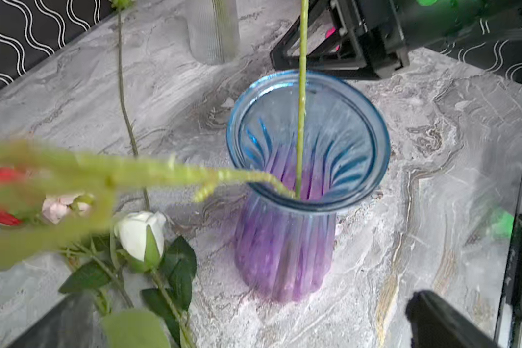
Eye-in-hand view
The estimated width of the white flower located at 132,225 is 1.9 in.
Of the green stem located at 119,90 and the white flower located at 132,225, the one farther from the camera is the green stem.
